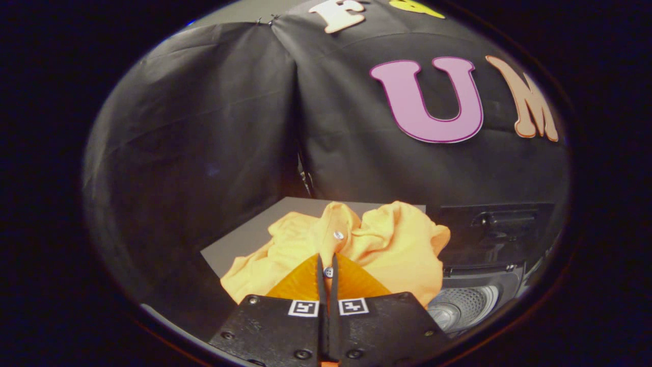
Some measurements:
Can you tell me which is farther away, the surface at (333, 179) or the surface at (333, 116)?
The surface at (333, 179).
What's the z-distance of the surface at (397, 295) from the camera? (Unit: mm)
66 millimetres.
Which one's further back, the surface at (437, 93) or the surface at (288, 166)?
The surface at (288, 166).
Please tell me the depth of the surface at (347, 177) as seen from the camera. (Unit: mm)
588 millimetres.
